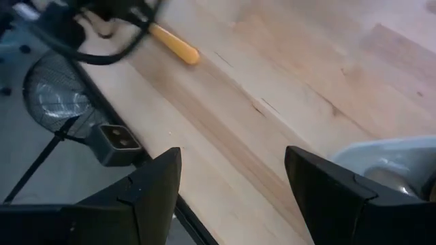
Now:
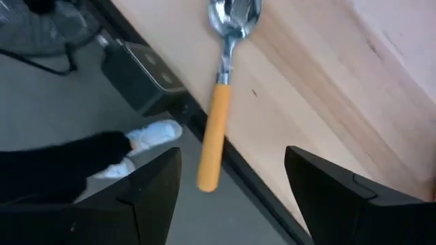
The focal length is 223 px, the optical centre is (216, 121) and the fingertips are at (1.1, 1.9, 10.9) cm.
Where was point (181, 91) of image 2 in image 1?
[134, 150]
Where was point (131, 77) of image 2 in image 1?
[99, 143]
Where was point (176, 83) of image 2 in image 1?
[131, 145]
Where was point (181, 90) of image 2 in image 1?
[135, 150]
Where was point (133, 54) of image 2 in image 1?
[101, 129]
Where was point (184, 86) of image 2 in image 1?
[139, 148]
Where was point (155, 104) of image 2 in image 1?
[111, 158]
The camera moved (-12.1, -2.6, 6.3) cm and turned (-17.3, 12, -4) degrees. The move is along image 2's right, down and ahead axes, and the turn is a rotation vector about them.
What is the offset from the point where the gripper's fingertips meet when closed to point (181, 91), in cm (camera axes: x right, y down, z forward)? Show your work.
In image 1: (134, 150)
Lens distortion: small
With the camera's turn undone = (134, 150) rotated by (17.3, -12, 4) degrees = (74, 73)
Shift in x = 74 - 181 = -107 px
Pixels from centre = 74 - 216 = -142 px
Depth = (focal length · move right - pixels from centre · move ahead) / shift = (223 · (-12.1) - (-142) · 6.3) / (-107) = (-2698.3 - (-894.6)) / (-107) = -1803.7 / (-107) = 16.9 cm
Right of the camera = (x - centre x) · depth / focal length = (181 - 216) · 16.9 / 223 = -2.7 cm
Down from the camera = (y - centre y) · depth / focal length = (91 - 121) · 16.9 / 223 = -2.3 cm
From the fingertips = (right, down, depth) - fingertips = (-2.7, -2.3, 16.9) - (1.1, 1.9, 10.9) = (-3.8, -4.2, 6.0) cm
Would the fingertips close on that exact spot? no
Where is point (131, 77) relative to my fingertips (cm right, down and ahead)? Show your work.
In image 1: (99, 143)
Lens distortion: small
With the camera's turn undone = (99, 143) rotated by (17.3, -12, 4) degrees = (28, 61)
Shift in x = 28 - 131 = -103 px
Pixels from centre = 28 - 216 = -188 px
Depth = (focal length · move right - pixels from centre · move ahead) / shift = (223 · (-12.1) - (-188) · 6.3) / (-103) = (-2698.3 - (-1184.4)) / (-103) = -1513.9 / (-103) = 14.7 cm
Right of the camera = (x - centre x) · depth / focal length = (131 - 216) · 14.7 / 223 = -5.6 cm
Down from the camera = (y - centre y) · depth / focal length = (77 - 121) · 14.7 / 223 = -2.9 cm
From the fingertips = (right, down, depth) - fingertips = (-5.6, -2.9, 14.7) - (1.1, 1.9, 10.9) = (-6.7, -4.8, 3.8) cm
Would the fingertips close on that exact spot? no
